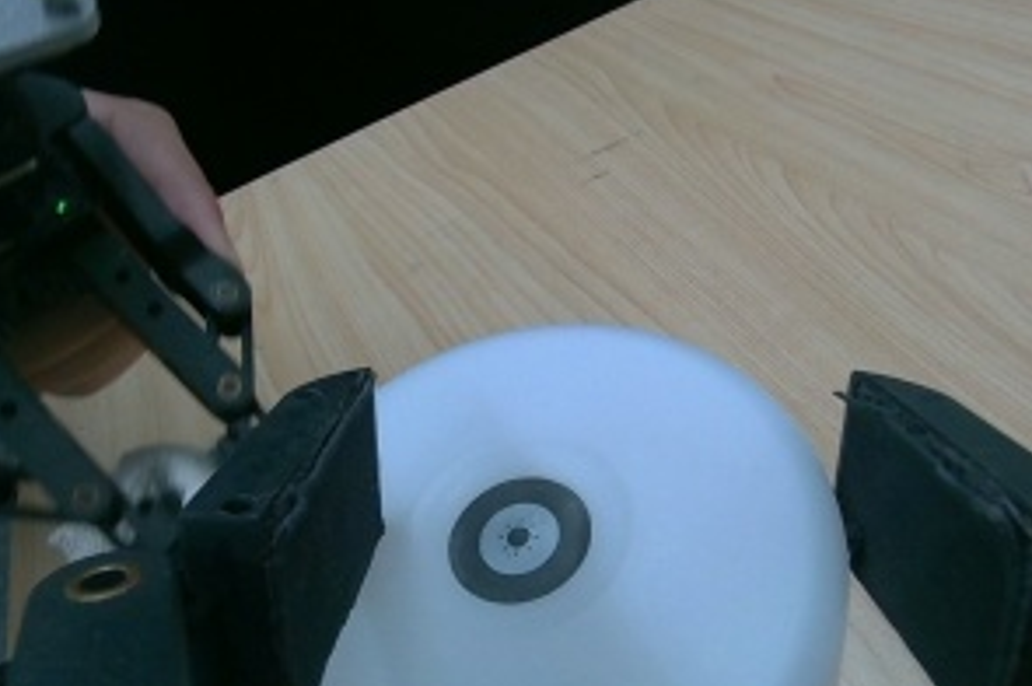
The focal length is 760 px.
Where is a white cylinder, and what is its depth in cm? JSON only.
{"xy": [589, 645], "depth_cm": 7.7}
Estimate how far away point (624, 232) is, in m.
0.343
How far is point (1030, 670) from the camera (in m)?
0.067
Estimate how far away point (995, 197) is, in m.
0.301
